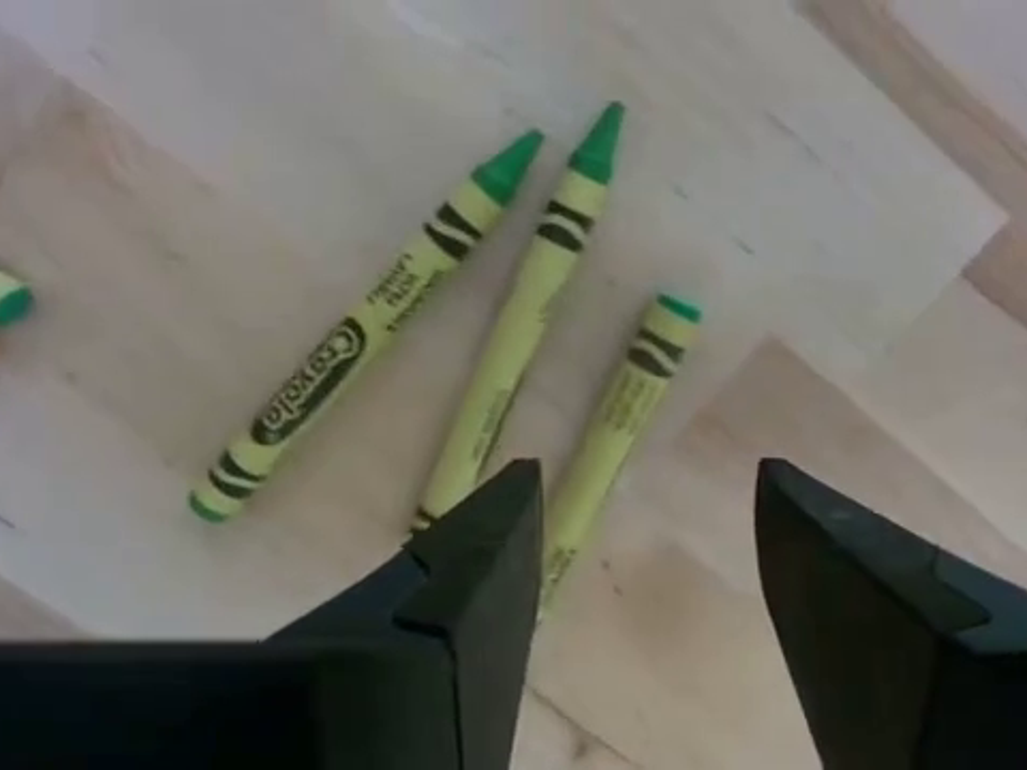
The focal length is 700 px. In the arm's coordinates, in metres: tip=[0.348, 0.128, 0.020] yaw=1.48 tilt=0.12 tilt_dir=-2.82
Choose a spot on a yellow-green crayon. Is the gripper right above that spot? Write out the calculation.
Yellow-green crayon: at (452, 234)
Going straight down, the gripper lands at: (658, 444)
Offset right in the image ≈ -0.036 m
Offset up in the image ≈ 0.040 m
Image right, in the arm's axes = (cos(yaw), sin(yaw)) = (cos(1.48), sin(1.48)) = (0.091, 0.996)
Image up, in the arm's axes = (-sin(yaw), cos(yaw)) = (-0.996, 0.091)
Move = offset right · image right + offset up · image up = -0.036 · (0.091, 0.996) + 0.040 · (-0.996, 0.091) = (-0.043, -0.032) m
Goal = tip + move = (0.348, 0.128) + (-0.043, -0.032) = (0.305, 0.096) m
Length of the move = √((-0.043)² + (-0.032)²) = 0.054 m
Lined up (within 0.02 m)? 0.054 ≥ 0.02, so no
